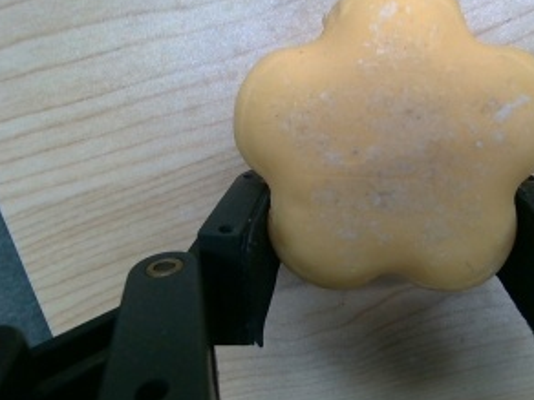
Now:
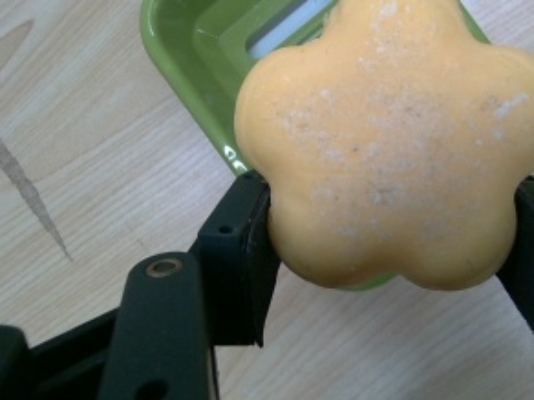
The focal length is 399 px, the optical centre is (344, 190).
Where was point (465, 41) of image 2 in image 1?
moved
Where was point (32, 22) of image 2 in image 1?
out of view
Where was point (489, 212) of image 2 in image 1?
moved
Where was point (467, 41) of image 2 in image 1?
moved
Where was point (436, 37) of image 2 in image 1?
moved
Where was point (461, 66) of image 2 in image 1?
moved
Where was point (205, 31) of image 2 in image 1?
out of view
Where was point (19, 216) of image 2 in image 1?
out of view
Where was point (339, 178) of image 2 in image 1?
moved
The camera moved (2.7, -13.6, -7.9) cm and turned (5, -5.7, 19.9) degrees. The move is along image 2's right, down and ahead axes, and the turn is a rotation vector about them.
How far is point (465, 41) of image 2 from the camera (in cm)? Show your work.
In image 1: it moved, so can't triangulate
Depth by eye ≈ 7.6 cm
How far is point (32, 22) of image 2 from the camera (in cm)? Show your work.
In image 1: out of view, so can't triangulate
Depth by eye ≈ 17.5 cm
